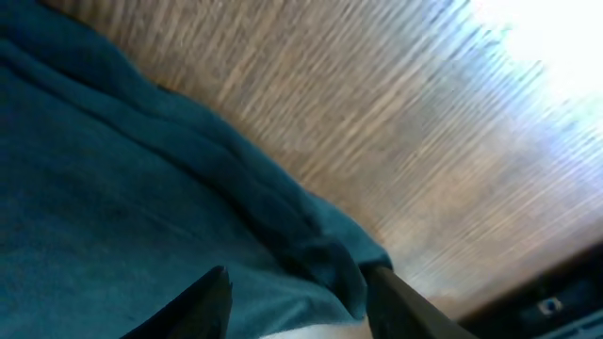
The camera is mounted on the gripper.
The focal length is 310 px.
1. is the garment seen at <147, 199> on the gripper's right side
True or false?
false
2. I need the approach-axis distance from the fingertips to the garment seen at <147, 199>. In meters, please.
0.015 meters
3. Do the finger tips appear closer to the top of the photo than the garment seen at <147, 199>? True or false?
false
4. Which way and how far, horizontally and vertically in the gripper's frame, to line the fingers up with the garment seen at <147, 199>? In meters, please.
0.050 meters to the left, then 0.020 meters up
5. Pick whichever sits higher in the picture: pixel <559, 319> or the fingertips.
the fingertips
